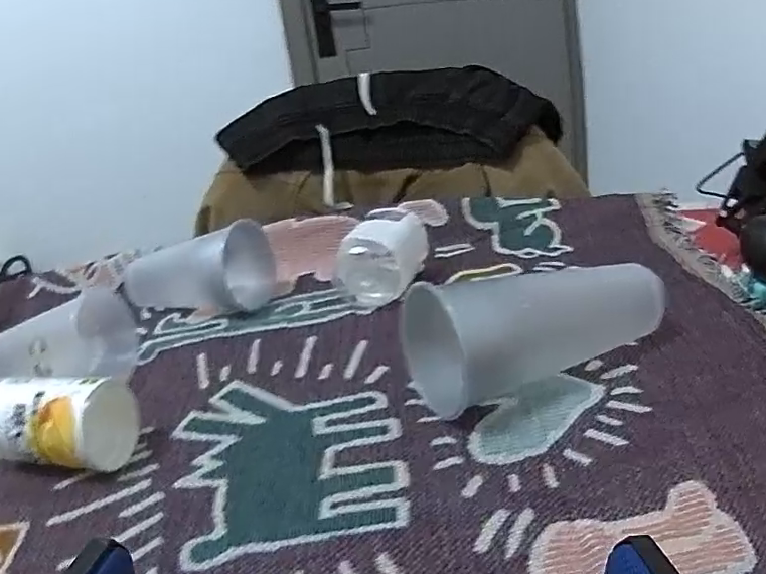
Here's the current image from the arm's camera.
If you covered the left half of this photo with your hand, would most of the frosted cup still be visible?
Yes.
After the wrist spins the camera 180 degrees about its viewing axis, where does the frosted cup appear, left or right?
Left.
